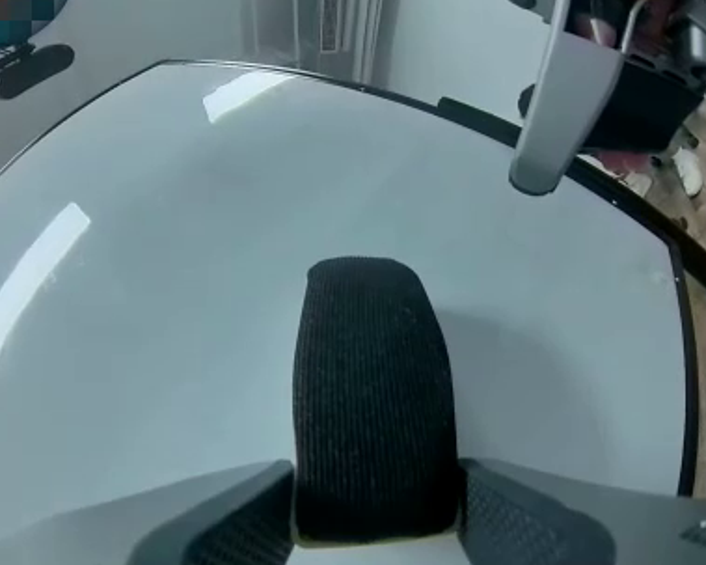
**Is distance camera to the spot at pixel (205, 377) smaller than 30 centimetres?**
yes

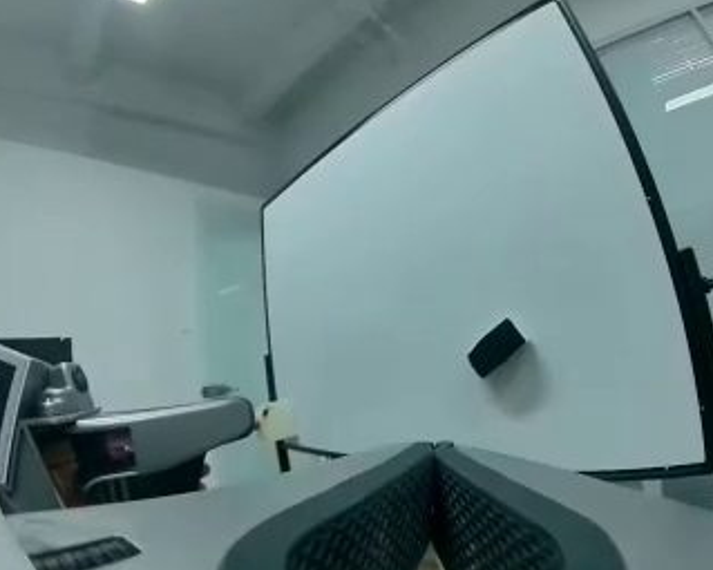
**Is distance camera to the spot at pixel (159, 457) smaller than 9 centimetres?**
no

